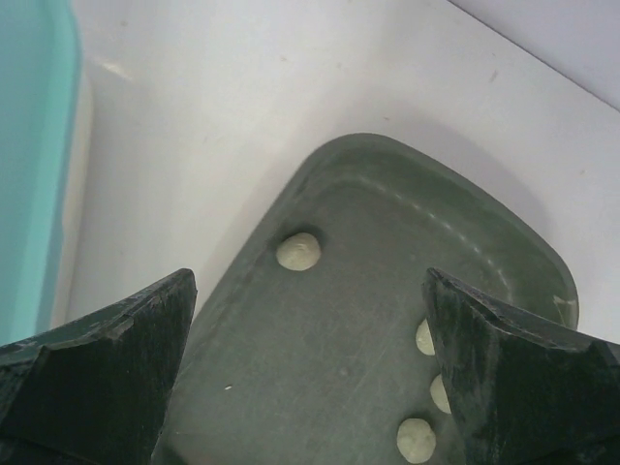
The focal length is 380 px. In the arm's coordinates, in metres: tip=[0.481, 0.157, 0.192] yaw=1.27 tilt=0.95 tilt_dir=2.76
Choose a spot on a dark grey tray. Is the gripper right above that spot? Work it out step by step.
Dark grey tray: pixel (304, 370)
Where the gripper would land: (286, 262)
Gap right in the picture: about 0.017 m
Gap up in the picture: about -0.093 m
Picture right, in the arm's axes = (cos(yaw), sin(yaw)) = (cos(1.27), sin(1.27)) = (0.296, 0.955)
Picture up, in the arm's axes = (-sin(yaw), cos(yaw)) = (-0.955, 0.296)
Move = gap right * picture right + gap up * picture up = 0.017 * (0.296, 0.955) + (-0.093) * (-0.955, 0.296) = (0.094, -0.011) m
Goal = tip + move = (0.481, 0.157) + (0.094, -0.011) = (0.575, 0.146) m
Distance to move = sqrt(0.094^2 + (-0.011)^2) = 0.095 m
Lined up (within 0.02 m)? 0.095 >= 0.02, so no
